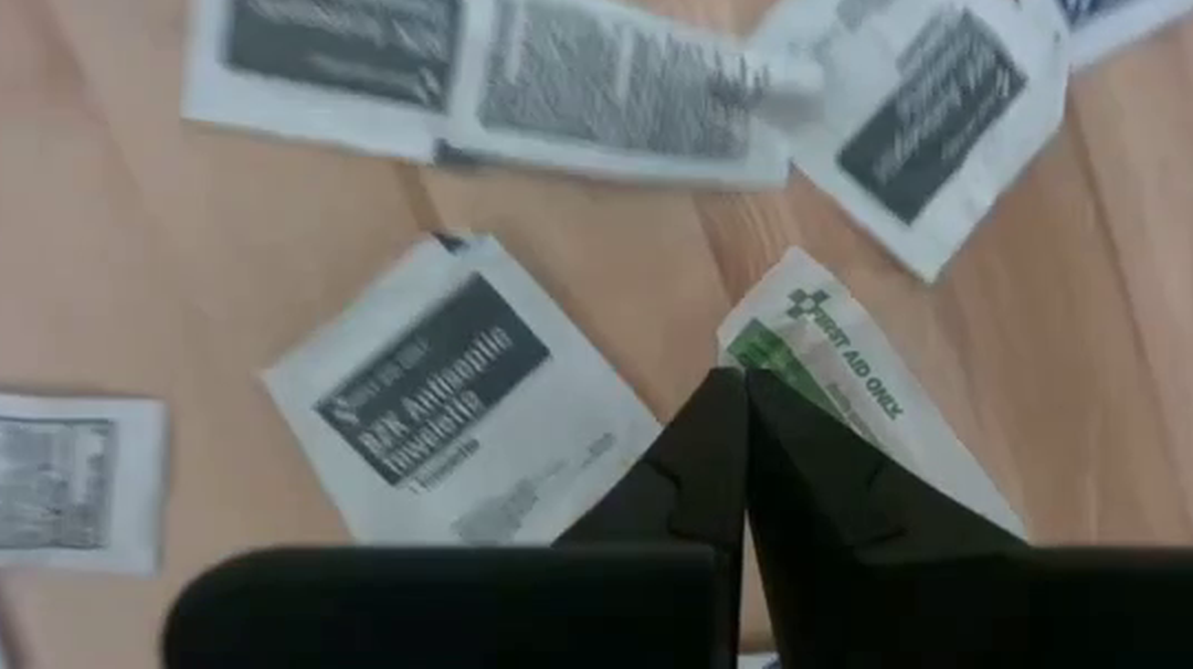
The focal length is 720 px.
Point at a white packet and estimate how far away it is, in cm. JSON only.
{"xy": [469, 422], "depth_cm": 12.7}
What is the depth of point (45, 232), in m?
0.116
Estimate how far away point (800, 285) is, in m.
0.108
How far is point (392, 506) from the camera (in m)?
0.127
